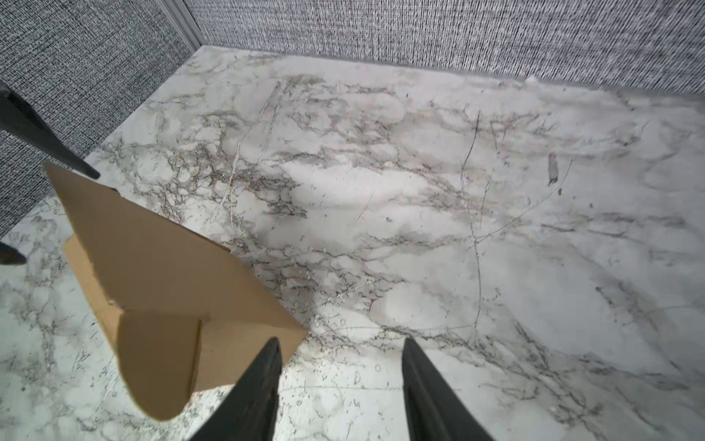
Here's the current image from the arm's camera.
- Between pixel (548,67) and pixel (578,254), which is nearer the lens?
- pixel (578,254)
- ok so pixel (604,76) and pixel (215,19), which one is further away from the camera in this shot
- pixel (215,19)
- What is the depth value of pixel (604,54), in centimetres?
- about 31.7 centimetres
- From this vantage point, how far off is pixel (174,179), in centimetres?
- about 44.9 centimetres
- For this image, determine the depth of pixel (281,93). Measure in centimetres.
- about 50.8 centimetres
- How far do you reckon pixel (604,54) is from pixel (174,179), in centimetres?
- about 67.2 centimetres
- Let me check the distance from pixel (604,76) to pixel (548,67). Measure in centimetres.
- about 6.7 centimetres
